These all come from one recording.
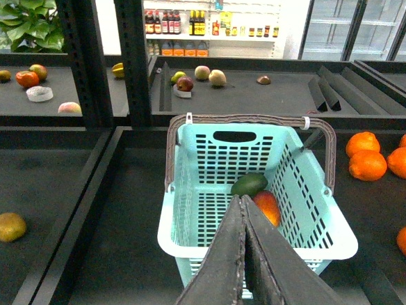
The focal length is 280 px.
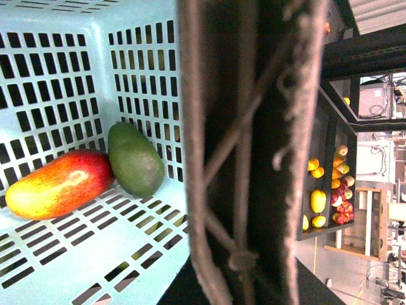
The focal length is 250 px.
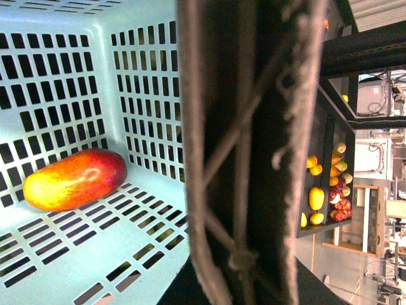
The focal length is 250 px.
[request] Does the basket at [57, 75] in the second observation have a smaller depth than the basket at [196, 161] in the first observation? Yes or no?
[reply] yes
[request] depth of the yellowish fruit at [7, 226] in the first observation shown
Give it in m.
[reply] 0.596
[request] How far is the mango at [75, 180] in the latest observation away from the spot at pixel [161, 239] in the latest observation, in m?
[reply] 0.113
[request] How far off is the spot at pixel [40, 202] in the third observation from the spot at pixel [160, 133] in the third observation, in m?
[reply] 0.145
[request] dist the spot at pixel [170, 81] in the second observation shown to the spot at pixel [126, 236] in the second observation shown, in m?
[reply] 0.166
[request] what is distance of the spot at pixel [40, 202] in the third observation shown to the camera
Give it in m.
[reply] 0.260
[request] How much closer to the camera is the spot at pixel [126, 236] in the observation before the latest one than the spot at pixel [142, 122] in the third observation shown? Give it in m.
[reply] 0.052
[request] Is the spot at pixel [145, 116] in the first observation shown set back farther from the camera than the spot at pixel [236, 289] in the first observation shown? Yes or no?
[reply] yes
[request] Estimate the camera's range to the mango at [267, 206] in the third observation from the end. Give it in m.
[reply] 0.630
